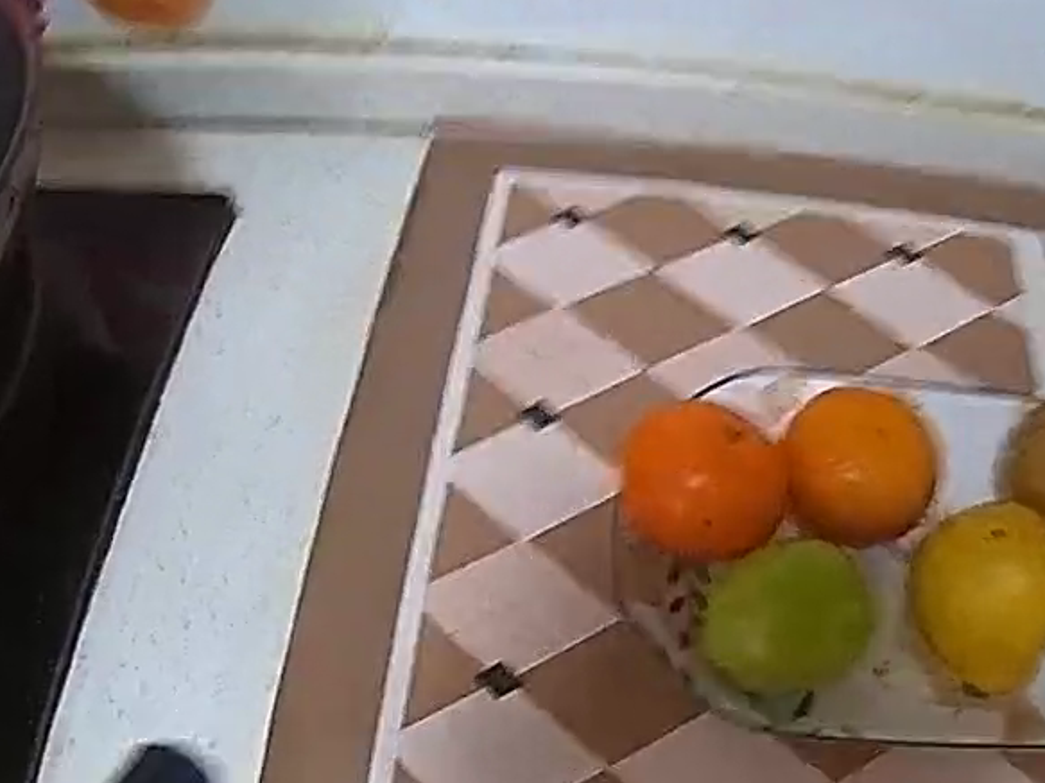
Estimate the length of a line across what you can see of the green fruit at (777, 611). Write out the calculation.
Real size ≈ 5.5 cm
Endpoints: (736, 562), (838, 683)
Apparent size = √((838 − 736)² + (683 − 562)²) = 158 px
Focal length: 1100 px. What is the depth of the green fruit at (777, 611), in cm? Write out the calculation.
Distance = focal length × real size / apparent size = 1100 × 5.5 / 158 = 38.3 cm
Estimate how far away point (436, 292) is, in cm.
50.4
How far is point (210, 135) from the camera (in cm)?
55.8
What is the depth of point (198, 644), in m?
0.400
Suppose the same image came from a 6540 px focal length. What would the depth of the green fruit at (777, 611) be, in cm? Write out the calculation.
Distance = focal length × real size / apparent size = 6540 × 5.5 / 158 = 227.7 cm
